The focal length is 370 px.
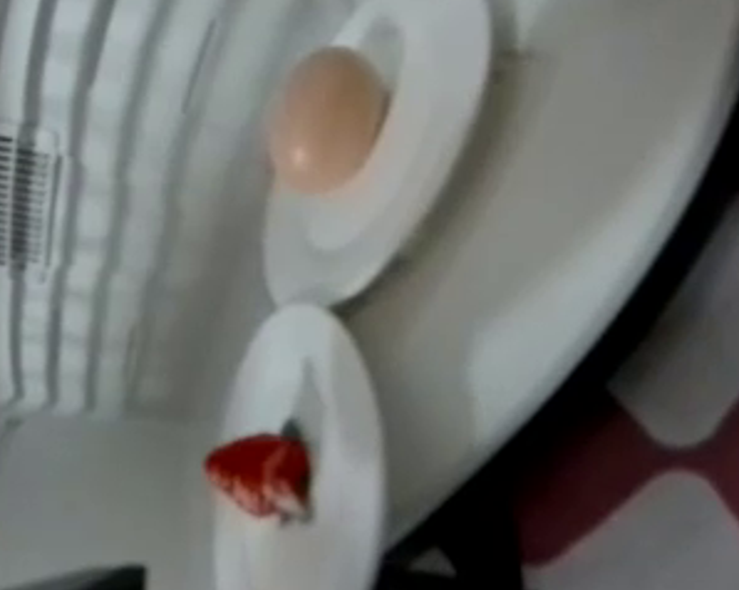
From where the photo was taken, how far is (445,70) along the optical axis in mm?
118

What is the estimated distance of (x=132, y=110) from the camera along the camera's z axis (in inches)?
7.20

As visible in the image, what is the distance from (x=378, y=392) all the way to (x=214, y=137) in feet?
0.59

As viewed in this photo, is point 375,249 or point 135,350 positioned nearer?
point 375,249

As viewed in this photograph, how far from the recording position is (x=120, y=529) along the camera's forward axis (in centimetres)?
18.0

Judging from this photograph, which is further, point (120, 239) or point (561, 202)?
point (120, 239)

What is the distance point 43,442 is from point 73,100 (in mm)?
246

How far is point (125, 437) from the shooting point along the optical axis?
0.810 ft

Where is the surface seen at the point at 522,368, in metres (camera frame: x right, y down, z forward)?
(0.036, 0.015, 0.088)

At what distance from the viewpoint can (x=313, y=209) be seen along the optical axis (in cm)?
17.2

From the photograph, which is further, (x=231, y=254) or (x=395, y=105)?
(x=231, y=254)

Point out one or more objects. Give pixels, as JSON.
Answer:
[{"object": "open fridge", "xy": [586, 140]}]

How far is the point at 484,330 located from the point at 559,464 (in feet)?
0.19

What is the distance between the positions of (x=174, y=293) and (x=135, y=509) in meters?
0.16

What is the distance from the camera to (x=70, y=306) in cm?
20.7

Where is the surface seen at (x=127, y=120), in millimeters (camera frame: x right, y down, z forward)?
(-128, -109, 184)

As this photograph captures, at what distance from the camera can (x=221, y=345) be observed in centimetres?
26.0

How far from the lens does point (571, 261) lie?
85 millimetres
